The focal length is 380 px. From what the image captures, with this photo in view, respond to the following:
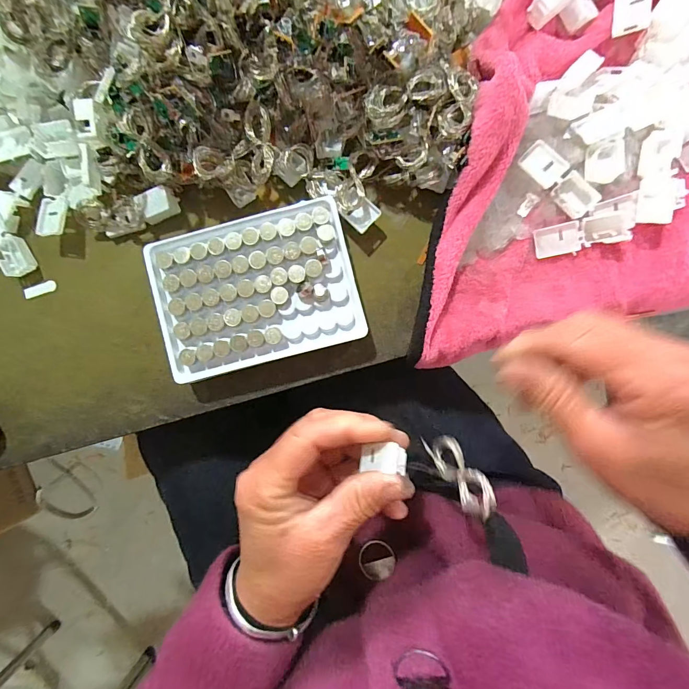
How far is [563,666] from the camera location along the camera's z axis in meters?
0.172

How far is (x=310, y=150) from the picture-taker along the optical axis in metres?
0.254

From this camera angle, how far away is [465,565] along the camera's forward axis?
0.236 meters

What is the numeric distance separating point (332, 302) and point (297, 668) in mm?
231

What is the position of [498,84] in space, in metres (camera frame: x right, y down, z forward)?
(0.087, -0.146, 0.213)

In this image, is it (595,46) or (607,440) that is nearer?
(607,440)

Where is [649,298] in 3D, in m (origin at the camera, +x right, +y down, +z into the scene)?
(0.208, -0.032, 0.260)

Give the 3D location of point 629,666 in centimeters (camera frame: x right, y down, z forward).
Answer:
(13.1, 14.8, 17.5)

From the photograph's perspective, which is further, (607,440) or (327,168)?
(327,168)

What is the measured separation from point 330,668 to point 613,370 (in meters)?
0.226

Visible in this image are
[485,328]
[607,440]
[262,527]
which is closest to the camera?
[607,440]

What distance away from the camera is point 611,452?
0.186 meters

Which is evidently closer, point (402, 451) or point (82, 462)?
point (402, 451)

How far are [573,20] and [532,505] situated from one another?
13.95 inches

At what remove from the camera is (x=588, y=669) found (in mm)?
171

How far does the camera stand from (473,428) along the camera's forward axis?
33.7 centimetres

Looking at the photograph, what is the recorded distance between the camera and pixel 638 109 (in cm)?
24.0

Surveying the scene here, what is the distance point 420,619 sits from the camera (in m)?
0.223

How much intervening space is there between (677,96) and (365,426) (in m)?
0.287

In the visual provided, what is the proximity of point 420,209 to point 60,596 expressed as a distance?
1.356 m

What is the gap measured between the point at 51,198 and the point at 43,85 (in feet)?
0.241

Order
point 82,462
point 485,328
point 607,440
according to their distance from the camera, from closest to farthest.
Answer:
point 607,440, point 485,328, point 82,462

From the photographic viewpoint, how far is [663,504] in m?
0.178
